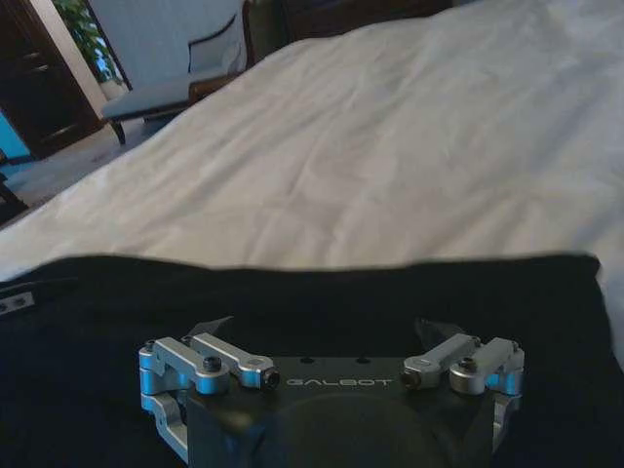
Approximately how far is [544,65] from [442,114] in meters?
0.20

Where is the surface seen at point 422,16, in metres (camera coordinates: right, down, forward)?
(0.760, -1.464, 2.506)

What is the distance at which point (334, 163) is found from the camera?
19.35 inches

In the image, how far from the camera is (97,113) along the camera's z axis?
4566mm

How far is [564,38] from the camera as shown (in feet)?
2.14

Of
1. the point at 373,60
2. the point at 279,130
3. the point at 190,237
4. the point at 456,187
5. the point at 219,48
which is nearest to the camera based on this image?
the point at 456,187

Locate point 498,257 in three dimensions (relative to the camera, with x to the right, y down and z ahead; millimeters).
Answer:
(147, 16, 293)

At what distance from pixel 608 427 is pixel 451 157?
30.4cm

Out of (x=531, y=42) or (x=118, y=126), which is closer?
(x=531, y=42)

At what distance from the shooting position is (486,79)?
59.3cm

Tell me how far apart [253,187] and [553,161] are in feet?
1.11

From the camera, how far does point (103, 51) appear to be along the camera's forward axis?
491.6cm

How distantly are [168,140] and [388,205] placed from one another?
1.827 feet

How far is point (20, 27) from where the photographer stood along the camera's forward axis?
3878mm

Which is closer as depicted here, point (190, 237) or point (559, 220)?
point (559, 220)

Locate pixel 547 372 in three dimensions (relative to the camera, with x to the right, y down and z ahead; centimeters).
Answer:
(13.1, 7.4, 20.7)

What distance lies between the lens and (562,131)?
1.371 feet

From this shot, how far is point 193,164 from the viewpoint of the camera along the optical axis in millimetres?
644

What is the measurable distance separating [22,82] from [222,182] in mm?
4682

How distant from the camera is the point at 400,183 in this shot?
16.18 inches

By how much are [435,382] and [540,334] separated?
5.45 inches

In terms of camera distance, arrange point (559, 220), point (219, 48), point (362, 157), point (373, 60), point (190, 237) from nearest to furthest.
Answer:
point (559, 220) < point (190, 237) < point (362, 157) < point (373, 60) < point (219, 48)

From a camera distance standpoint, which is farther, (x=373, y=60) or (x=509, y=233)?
(x=373, y=60)
